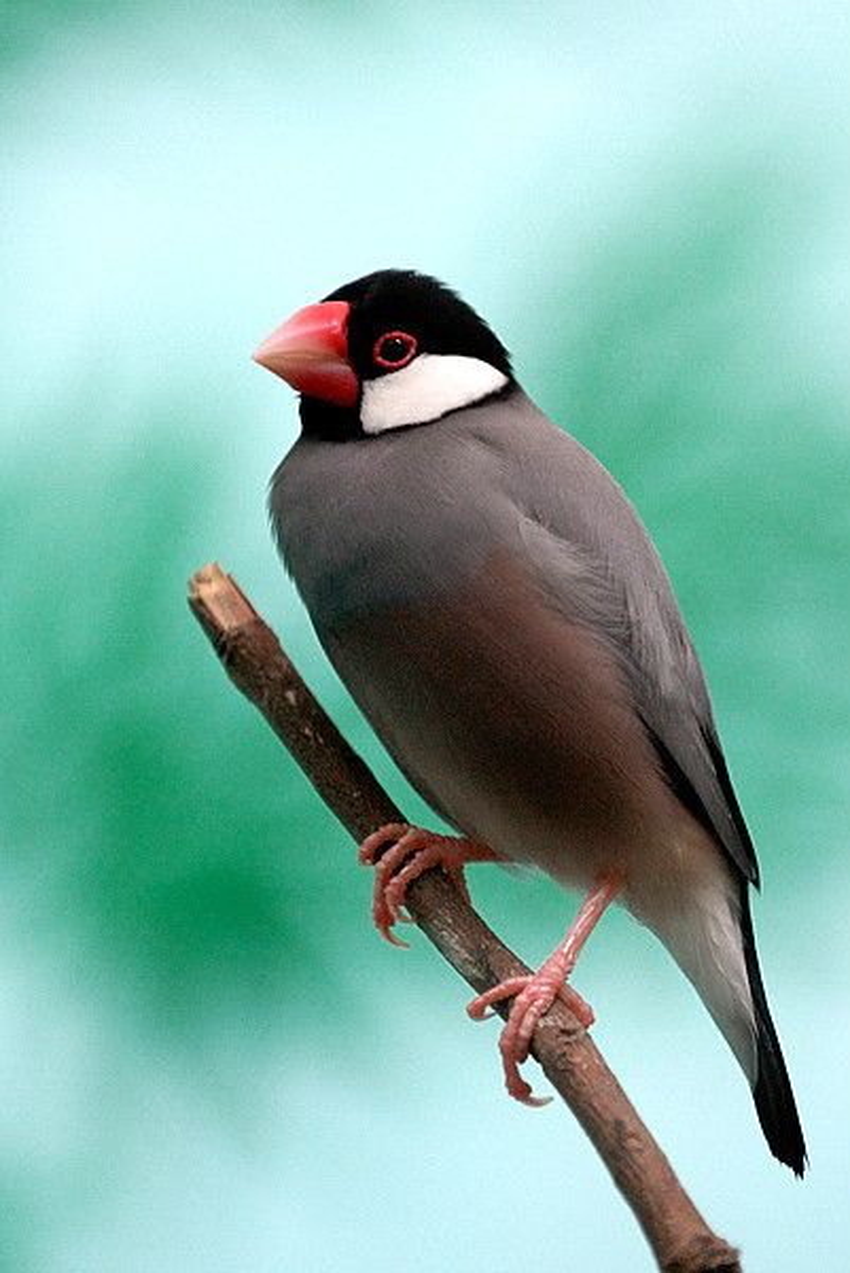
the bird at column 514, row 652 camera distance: 11.0 inches
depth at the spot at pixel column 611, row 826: 11.3 inches
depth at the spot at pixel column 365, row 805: 11.4 inches
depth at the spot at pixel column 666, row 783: 11.4 inches
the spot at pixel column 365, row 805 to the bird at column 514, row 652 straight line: 1.3 inches
